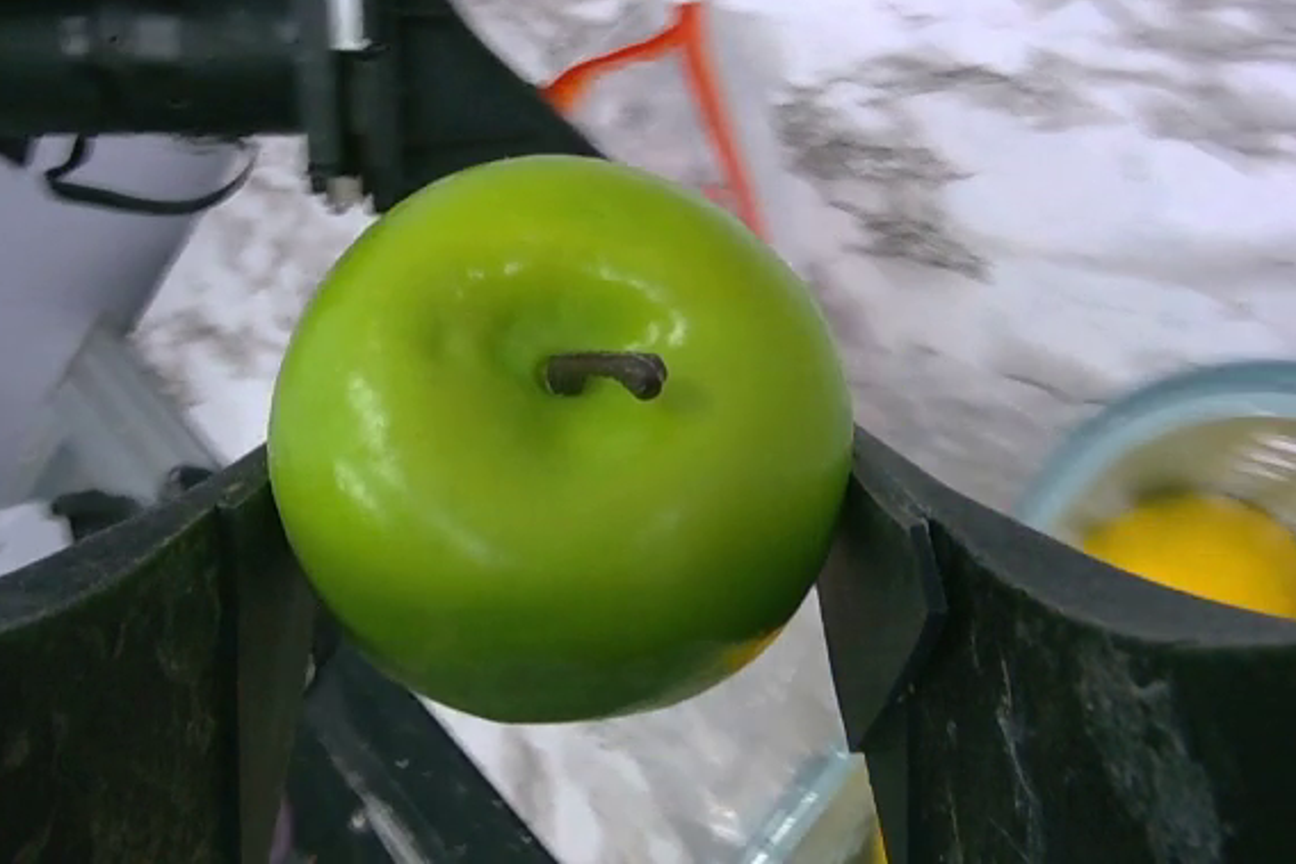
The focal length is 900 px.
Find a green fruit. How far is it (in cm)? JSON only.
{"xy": [541, 555], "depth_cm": 9.2}
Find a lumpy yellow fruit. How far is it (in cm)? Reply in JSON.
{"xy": [1210, 545], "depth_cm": 30.5}
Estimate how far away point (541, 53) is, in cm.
60.0
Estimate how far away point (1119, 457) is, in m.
0.249
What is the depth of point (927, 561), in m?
0.091
